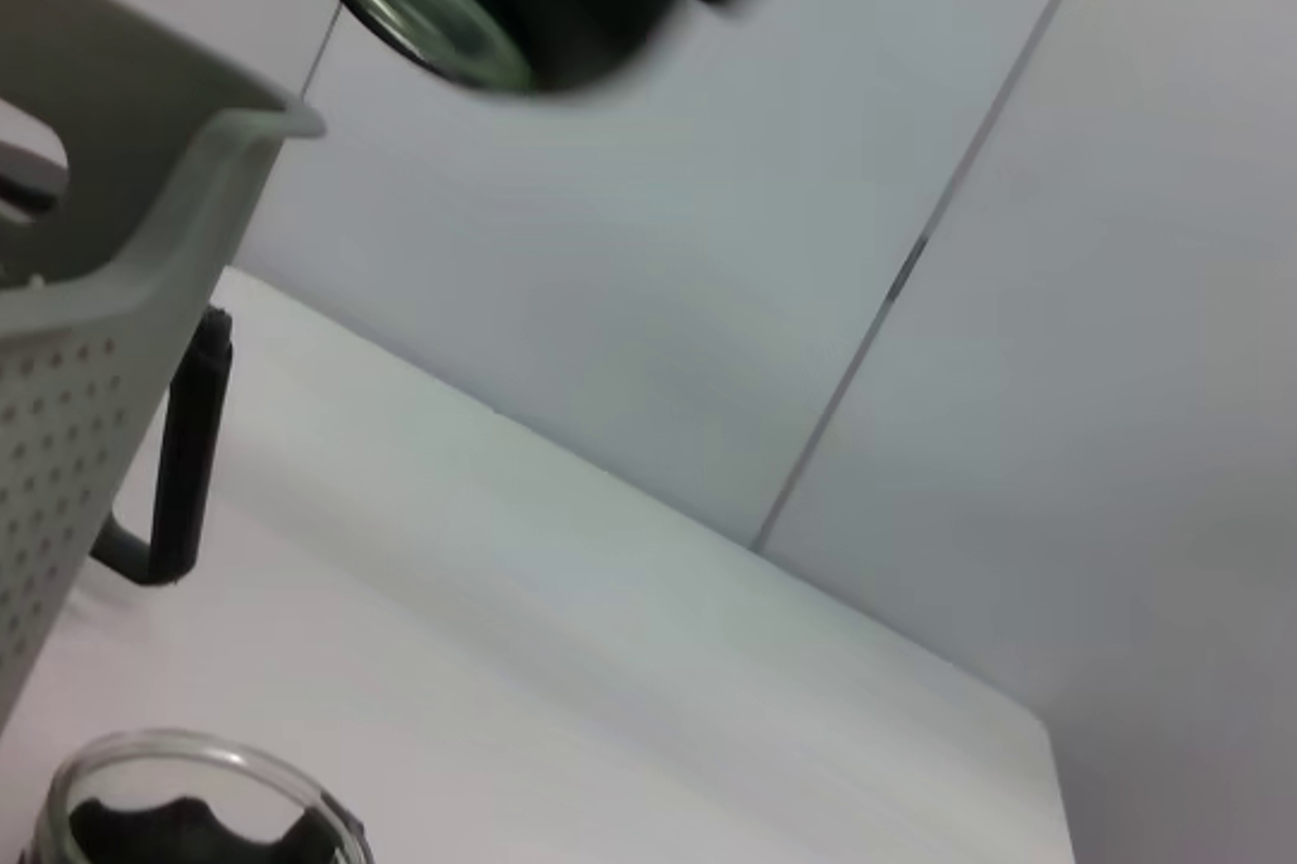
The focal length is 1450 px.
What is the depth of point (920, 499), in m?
0.884
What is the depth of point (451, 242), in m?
0.930
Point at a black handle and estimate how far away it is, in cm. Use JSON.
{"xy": [197, 393], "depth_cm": 44.5}
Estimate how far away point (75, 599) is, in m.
0.475
